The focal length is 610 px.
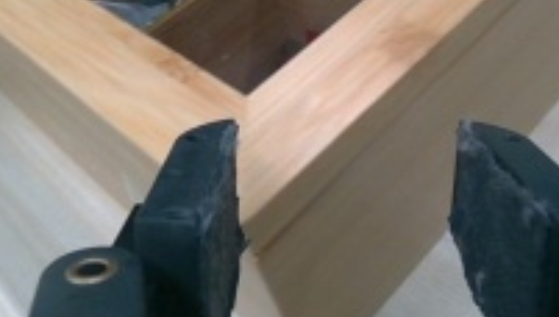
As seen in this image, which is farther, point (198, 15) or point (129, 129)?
point (198, 15)

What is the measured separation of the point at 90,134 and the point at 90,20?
0.034m

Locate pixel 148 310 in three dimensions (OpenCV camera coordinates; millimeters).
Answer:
(-15, 17, 69)

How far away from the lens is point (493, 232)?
0.262 feet

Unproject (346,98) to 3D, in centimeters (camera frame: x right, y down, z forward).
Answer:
(1.4, -1.3, 12.7)

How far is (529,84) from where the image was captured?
19.1cm

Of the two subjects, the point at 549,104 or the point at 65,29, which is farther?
the point at 549,104

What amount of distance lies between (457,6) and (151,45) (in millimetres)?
75

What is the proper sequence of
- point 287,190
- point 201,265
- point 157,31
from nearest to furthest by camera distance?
point 201,265 → point 287,190 → point 157,31

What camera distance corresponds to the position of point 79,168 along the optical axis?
251mm

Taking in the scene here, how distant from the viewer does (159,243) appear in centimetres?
7.1

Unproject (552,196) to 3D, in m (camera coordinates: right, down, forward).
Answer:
(0.032, 0.004, 0.070)

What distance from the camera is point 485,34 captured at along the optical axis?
0.489 ft

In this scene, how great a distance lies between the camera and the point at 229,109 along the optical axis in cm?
13.1

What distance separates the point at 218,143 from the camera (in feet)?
0.291

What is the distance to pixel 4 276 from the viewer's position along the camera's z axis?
225 mm

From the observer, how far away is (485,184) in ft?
0.266

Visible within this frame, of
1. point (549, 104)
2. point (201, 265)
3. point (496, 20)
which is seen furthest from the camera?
point (549, 104)

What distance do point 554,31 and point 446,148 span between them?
5.8cm

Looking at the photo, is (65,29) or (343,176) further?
(65,29)

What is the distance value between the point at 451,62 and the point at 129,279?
0.101 metres

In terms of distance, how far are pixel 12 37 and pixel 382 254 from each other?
0.118 m

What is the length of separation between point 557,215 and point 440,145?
9.7cm
